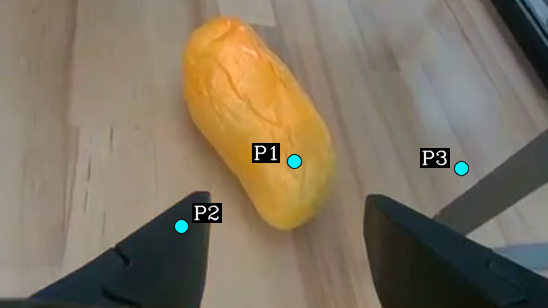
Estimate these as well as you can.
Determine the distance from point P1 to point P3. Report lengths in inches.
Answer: ~6.1 inches
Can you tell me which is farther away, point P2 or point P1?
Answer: That would be point P1.
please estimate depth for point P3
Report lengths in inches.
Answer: Roughly 12.5 inches.
